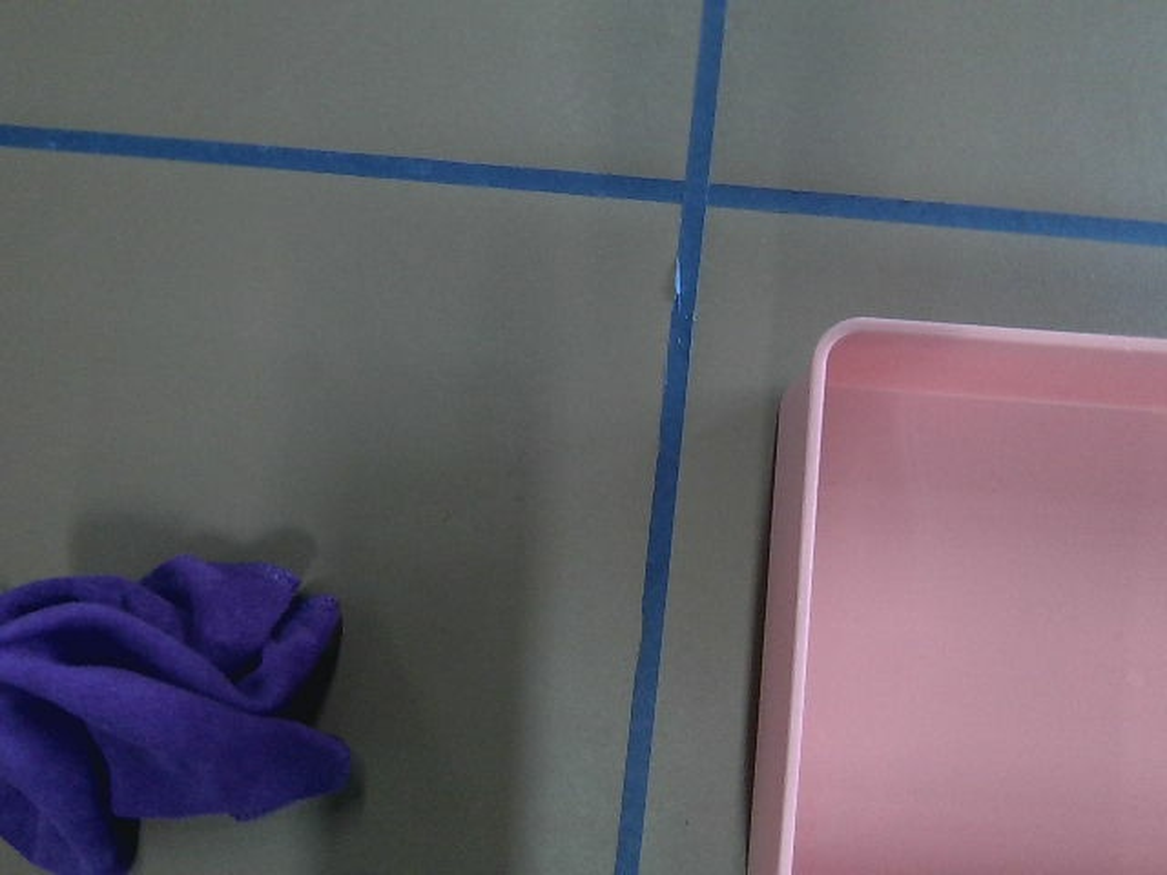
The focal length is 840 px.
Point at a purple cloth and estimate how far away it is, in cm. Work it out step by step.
Pixel: (154, 700)
Endpoints: (158, 567), (177, 818)
Apparent size = sqrt((177 - 158)^2 + (818 - 567)^2) = 252 px
Real size ≈ 9.9 cm
Distance = focal length * real size / apparent size = 840 * 9.9 / 252 = 33.0 cm
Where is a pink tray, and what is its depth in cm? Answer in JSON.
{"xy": [965, 618], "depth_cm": 35.9}
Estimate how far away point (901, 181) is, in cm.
37.3
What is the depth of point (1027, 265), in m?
0.368
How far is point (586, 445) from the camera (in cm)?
37.2
